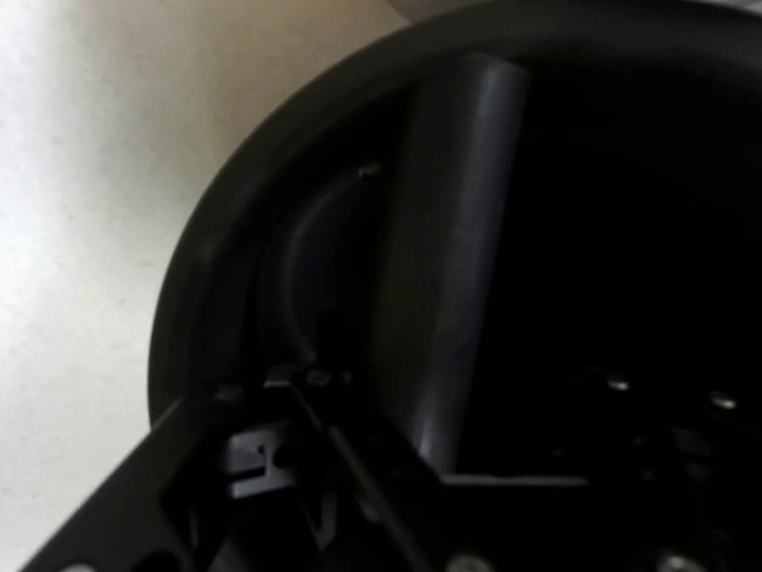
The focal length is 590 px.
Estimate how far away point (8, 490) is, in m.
0.28
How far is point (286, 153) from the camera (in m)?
0.12
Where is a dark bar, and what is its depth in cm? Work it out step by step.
Pixel: (468, 105)
Edge pixels: (385, 249), (491, 269)
Apparent span = √((491 − 385)² + (269 − 249)²) = 108 px
Physical span ≈ 2.3 cm
Depth = focal length × physical span / apparent span = 590 × 2.3 / 108 = 12.6 cm
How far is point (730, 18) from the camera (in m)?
0.10
